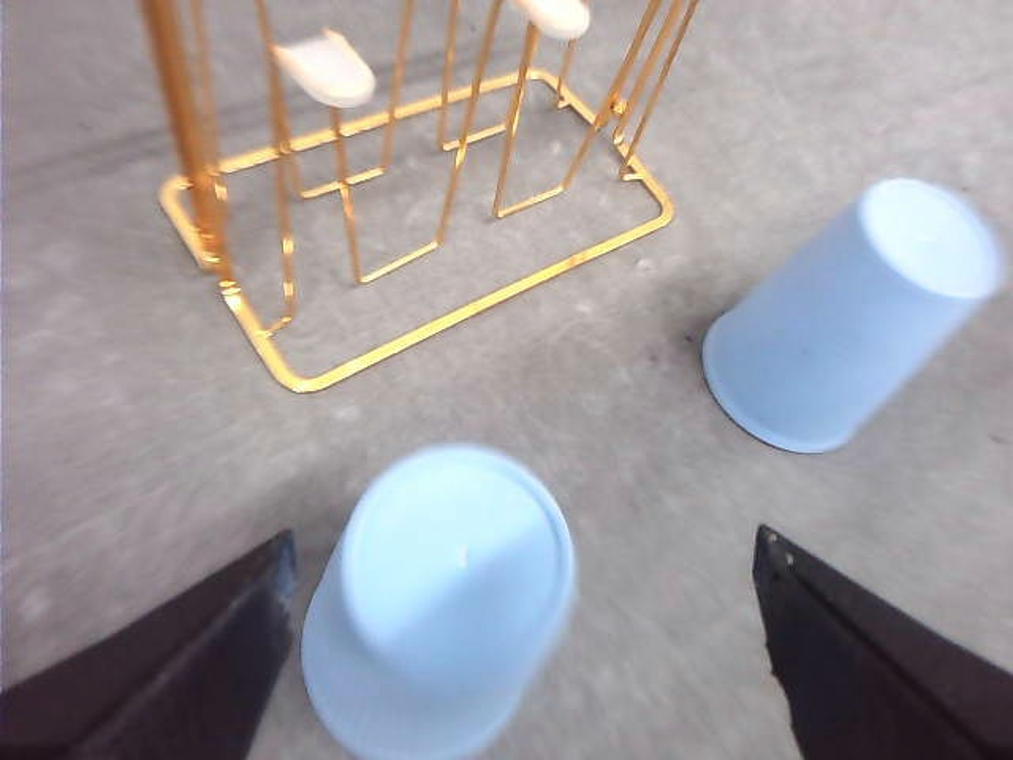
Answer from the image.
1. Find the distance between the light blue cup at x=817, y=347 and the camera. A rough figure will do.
Estimated at 29 cm.
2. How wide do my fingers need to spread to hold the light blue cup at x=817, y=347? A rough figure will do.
Approximately 7 cm.
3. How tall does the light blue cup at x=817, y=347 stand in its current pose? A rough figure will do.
I'd say 11 cm.
